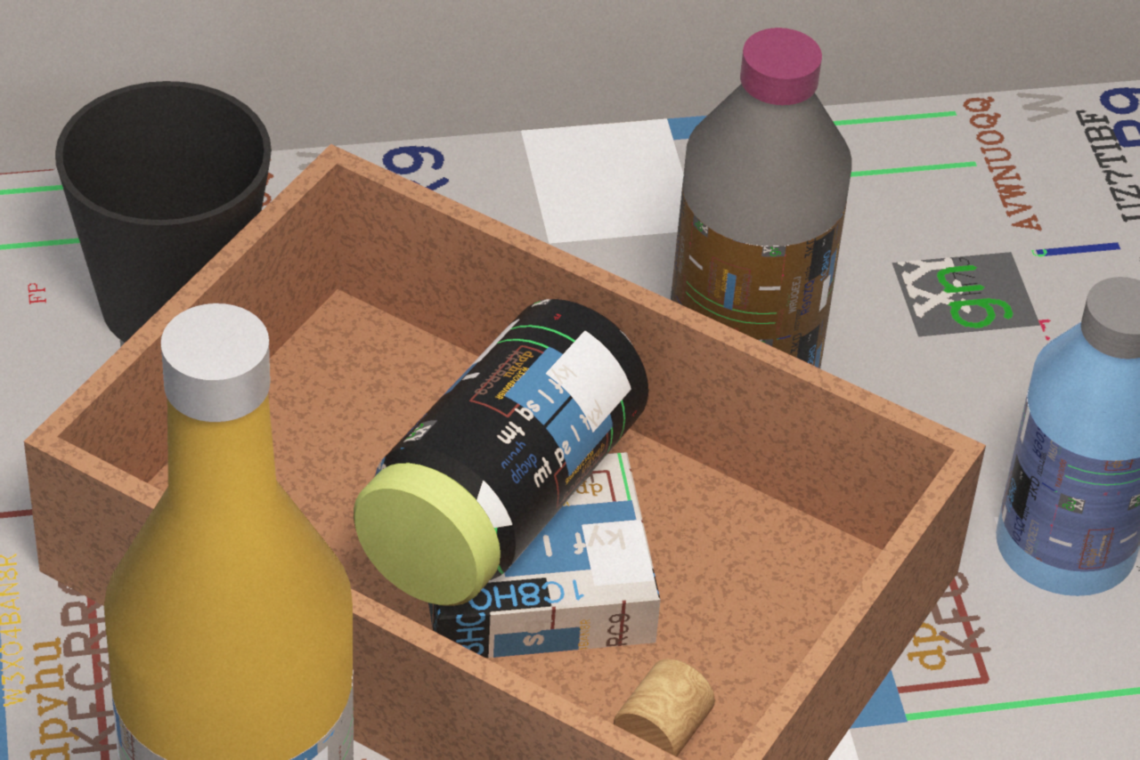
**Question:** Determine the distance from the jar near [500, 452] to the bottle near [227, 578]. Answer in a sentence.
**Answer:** In the real scene, the jar near [500, 452] and the bottle near [227, 578] are separated by 23.7 cm, point to point.

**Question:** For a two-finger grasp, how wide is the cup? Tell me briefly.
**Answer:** The breadth of the cup is about 8.9 cm.

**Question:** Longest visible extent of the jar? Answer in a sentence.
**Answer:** Based on the photo, the length of the jar is estimated at 13.3 cm.

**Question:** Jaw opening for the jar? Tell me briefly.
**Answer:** The real width of the jar is roughly 6.1 cm.

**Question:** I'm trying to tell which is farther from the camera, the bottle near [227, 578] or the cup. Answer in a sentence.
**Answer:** Of the bottle near [227, 578] and the cup, the more distant from the viewpoint is the cup.

